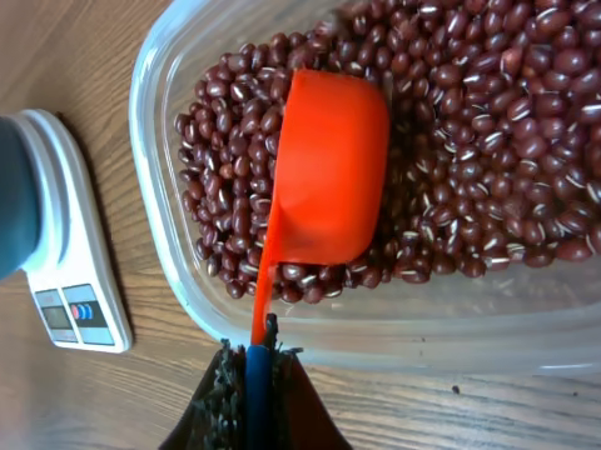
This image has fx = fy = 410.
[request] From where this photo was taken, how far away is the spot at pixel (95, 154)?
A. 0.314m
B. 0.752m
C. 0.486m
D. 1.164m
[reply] A.
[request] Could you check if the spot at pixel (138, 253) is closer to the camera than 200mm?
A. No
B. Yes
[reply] A.
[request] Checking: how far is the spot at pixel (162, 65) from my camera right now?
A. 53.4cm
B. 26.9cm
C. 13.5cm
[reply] C.
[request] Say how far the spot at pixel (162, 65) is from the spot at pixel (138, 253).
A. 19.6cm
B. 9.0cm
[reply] A.
